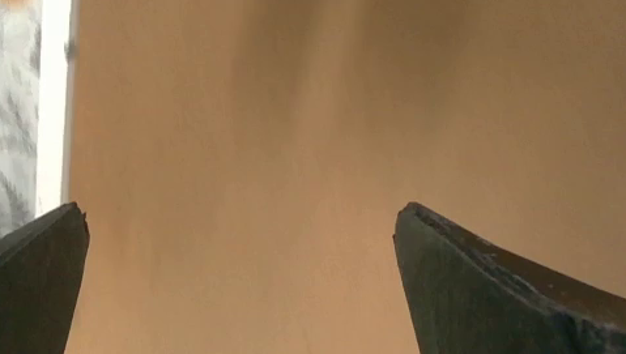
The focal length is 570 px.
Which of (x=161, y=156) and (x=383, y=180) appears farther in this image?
(x=161, y=156)

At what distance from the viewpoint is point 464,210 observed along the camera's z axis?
0.758 feet

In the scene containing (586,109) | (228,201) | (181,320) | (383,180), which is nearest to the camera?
(586,109)

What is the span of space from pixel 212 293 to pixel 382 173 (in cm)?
10.4

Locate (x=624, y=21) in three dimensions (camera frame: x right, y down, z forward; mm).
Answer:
(102, -52, 197)

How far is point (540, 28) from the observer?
205mm

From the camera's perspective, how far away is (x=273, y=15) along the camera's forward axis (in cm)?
23.2

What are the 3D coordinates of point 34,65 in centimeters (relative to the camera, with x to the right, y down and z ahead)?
(-15.5, -6.2, 29.6)

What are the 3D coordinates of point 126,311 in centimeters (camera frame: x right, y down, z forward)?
(-10.1, 7.3, 29.8)

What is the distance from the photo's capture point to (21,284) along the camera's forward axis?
0.334 feet

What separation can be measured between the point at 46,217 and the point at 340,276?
0.495 ft

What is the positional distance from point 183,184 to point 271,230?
4.7 cm

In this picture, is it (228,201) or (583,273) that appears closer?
(583,273)

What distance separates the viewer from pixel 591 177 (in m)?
0.21

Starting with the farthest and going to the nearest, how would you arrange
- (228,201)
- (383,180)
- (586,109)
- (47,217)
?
1. (228,201)
2. (383,180)
3. (586,109)
4. (47,217)

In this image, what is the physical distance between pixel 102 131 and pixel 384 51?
141 millimetres

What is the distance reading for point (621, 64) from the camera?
0.20m

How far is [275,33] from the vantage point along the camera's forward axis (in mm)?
234

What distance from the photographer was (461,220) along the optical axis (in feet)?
0.76

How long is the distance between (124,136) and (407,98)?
13.4cm

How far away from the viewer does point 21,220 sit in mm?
336

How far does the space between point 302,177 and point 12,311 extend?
6.30 inches

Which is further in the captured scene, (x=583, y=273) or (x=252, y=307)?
(x=252, y=307)
